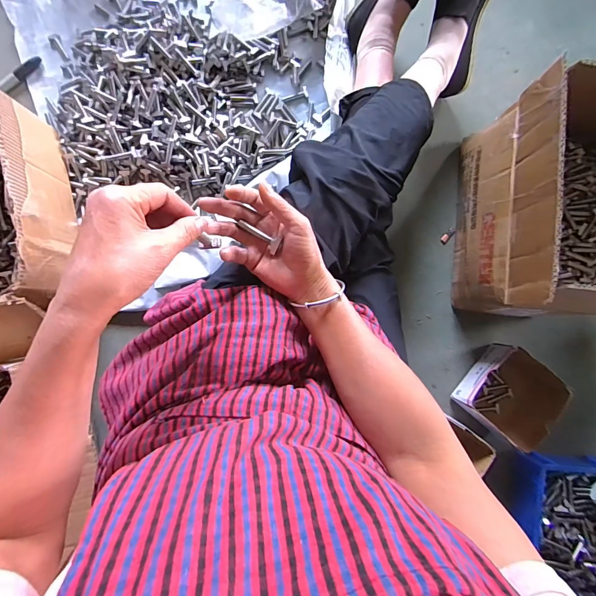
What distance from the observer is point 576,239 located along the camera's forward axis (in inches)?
24.04

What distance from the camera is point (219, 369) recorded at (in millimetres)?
352

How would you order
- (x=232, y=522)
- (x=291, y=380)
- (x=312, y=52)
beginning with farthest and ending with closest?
(x=312, y=52) → (x=291, y=380) → (x=232, y=522)

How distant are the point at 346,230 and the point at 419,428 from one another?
0.804 feet

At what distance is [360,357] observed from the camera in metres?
0.358

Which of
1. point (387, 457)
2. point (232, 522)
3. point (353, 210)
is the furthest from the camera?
point (353, 210)

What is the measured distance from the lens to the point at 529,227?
0.498 m

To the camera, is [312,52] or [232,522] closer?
[232,522]

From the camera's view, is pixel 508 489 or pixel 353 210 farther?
pixel 508 489

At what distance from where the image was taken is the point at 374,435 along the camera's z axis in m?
0.354

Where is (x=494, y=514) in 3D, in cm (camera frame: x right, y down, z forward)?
(15.1, 16.7, 26.6)

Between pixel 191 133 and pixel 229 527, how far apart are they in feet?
2.185

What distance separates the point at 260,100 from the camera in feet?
2.267

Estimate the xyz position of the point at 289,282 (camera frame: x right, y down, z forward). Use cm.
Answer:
(-0.9, -1.7, 37.8)

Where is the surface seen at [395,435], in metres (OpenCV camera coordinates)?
(0.096, 0.135, 0.340)

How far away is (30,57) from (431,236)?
0.877 meters

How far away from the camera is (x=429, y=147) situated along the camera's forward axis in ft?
2.399

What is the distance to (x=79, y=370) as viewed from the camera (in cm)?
25.3

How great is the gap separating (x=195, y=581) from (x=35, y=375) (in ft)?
0.555

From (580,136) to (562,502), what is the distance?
27.59 inches

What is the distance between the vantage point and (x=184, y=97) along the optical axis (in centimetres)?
64.9

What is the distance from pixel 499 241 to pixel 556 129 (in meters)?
0.172

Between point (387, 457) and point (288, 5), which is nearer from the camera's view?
point (387, 457)
